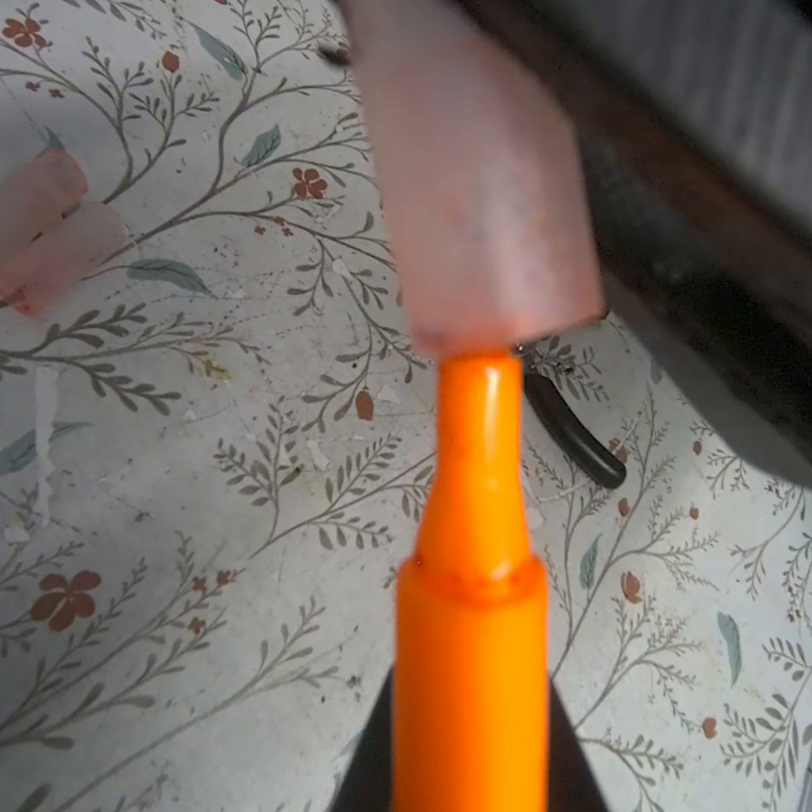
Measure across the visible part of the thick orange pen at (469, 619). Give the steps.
True size ≈ 1.4 cm
Edges: (397, 619), (546, 619)
Apparent size = 546 - 397 = 149 px
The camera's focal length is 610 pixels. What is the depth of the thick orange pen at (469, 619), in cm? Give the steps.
Depth = focal length × true size / apparent size = 610 × 1.4 / 149 = 5.7 cm
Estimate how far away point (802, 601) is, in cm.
30.9
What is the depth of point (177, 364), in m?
0.193
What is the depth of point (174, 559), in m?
0.169
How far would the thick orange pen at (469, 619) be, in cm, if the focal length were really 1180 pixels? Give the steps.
Depth = focal length × true size / apparent size = 1180 × 1.4 / 149 = 11.1 cm
